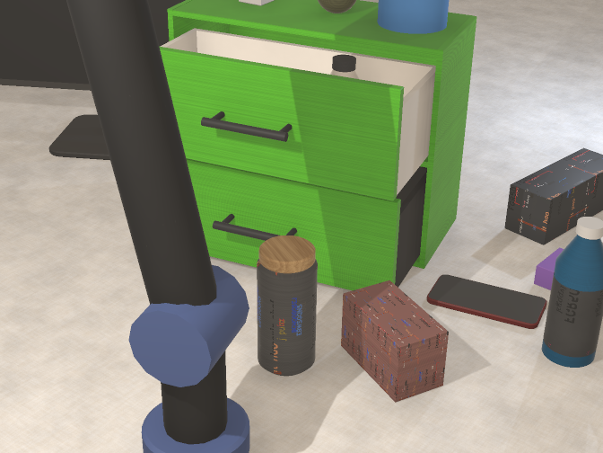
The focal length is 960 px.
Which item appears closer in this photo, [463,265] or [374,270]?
[374,270]

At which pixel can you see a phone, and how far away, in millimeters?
[487, 301], 1218 millimeters

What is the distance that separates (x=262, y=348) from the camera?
1082mm

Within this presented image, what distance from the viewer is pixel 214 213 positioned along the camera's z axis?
4.172 feet

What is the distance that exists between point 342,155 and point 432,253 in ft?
0.879

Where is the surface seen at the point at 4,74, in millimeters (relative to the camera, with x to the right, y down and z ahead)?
(-503, -258, 1634)

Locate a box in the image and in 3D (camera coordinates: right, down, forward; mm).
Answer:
(394, 340), at (100, 122, 1026)

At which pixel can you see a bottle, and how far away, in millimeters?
(578,297), 1067 millimeters

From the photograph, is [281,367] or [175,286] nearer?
[175,286]

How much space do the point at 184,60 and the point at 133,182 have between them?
383 mm

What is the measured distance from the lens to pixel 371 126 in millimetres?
1098

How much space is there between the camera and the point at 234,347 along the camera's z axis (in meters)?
1.139

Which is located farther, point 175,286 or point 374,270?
point 374,270

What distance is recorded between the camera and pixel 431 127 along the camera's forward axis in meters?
1.207

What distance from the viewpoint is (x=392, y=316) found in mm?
1065

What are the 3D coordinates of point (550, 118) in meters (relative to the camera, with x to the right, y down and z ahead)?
(0.470, -0.204, 1.794)

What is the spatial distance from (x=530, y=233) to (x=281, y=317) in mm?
491

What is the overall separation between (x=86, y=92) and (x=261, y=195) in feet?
2.546

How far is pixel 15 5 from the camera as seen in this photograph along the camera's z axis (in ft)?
5.163

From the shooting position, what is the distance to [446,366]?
1111mm
